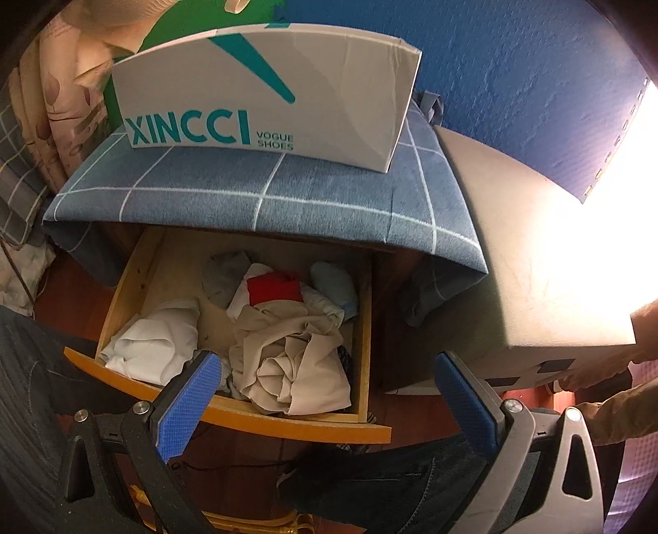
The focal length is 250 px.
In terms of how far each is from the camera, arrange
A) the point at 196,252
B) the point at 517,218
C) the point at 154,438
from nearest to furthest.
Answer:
1. the point at 154,438
2. the point at 517,218
3. the point at 196,252

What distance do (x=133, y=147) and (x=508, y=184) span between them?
0.523 metres

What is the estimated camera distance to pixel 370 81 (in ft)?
0.438

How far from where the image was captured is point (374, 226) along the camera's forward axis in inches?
6.52

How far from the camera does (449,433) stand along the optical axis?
517mm

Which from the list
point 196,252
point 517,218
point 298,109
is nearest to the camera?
point 298,109

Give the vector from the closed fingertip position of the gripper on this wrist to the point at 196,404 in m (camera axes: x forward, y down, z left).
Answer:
(-0.052, 0.010, 0.051)

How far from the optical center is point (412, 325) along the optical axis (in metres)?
0.320

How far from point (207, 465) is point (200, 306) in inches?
16.17

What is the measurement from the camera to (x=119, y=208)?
6.14 inches

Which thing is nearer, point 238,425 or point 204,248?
point 238,425

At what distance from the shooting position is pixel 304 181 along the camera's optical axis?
0.182 m

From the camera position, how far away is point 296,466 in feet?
1.363

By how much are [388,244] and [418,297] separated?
133 mm

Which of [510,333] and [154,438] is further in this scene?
[510,333]

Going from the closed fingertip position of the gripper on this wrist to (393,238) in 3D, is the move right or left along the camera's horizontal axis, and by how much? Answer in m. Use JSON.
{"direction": "right", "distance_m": 0.042}

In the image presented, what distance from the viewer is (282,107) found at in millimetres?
160

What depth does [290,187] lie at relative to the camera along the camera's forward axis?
17.6cm

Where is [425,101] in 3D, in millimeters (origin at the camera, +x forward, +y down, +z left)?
(390, -359, -193)

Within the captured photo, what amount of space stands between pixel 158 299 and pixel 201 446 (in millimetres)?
361

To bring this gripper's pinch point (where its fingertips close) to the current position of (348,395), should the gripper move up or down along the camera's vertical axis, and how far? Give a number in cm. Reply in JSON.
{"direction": "down", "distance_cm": 8.6}

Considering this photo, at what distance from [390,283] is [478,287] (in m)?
0.121

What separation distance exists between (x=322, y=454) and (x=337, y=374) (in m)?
0.285

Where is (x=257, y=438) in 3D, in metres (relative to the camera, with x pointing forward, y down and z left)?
(0.462, 0.346, 0.157)

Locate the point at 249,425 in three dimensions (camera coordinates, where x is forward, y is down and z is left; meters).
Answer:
(0.180, 0.122, 0.066)

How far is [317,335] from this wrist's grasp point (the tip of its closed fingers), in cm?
12.1

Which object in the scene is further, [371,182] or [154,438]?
[371,182]
